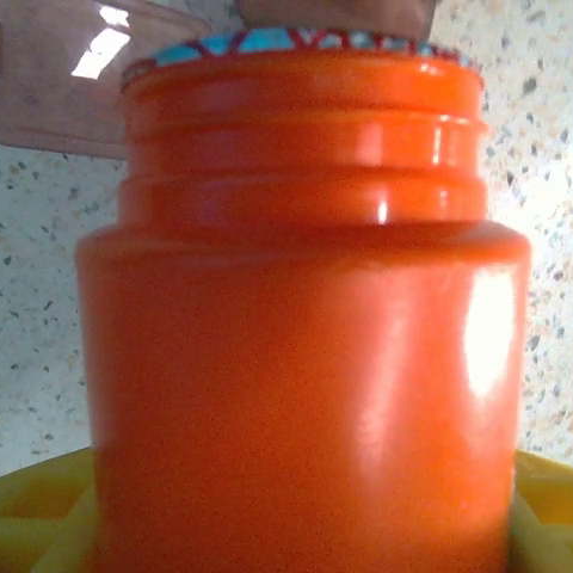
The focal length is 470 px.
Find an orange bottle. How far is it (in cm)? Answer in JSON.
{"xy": [303, 289], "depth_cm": 4.5}
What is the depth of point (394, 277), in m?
0.046
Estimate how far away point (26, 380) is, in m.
0.130
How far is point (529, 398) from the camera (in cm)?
13.9
